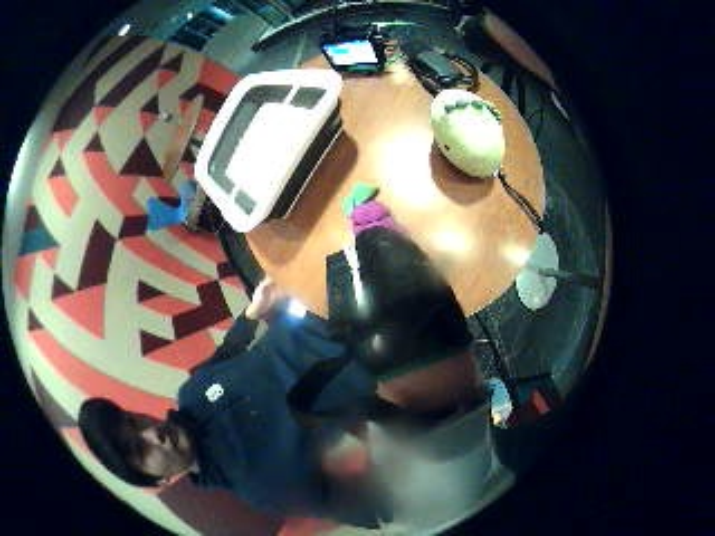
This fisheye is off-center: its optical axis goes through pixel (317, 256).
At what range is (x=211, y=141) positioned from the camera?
0.37 meters

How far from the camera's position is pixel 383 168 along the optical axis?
0.906 ft

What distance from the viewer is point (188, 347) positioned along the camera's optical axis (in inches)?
40.24

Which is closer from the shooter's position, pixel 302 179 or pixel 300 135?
pixel 300 135

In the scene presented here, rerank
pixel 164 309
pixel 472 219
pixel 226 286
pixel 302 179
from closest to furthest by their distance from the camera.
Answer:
1. pixel 472 219
2. pixel 302 179
3. pixel 164 309
4. pixel 226 286

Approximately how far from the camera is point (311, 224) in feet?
1.17

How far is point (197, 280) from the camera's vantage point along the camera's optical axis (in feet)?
5.48

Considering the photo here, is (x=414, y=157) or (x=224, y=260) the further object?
(x=224, y=260)

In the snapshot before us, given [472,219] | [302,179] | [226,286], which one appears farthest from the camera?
[226,286]

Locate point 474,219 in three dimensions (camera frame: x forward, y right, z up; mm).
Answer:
(209, 248, 57)

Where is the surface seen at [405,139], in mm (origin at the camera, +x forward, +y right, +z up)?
(251, 158, 210)

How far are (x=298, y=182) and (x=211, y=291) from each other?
6.093ft

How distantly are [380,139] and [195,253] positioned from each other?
94.89 inches

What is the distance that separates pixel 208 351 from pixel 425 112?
1.71 meters

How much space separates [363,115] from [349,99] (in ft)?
0.21

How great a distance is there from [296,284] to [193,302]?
5.225 ft

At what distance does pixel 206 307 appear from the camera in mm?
1476

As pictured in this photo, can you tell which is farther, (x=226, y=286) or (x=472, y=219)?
(x=226, y=286)

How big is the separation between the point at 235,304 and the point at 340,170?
1856 millimetres

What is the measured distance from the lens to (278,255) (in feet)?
1.32

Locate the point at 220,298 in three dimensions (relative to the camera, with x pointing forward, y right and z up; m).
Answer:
(1.686, -1.047, -0.454)

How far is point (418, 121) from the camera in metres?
0.23

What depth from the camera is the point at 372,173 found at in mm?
287
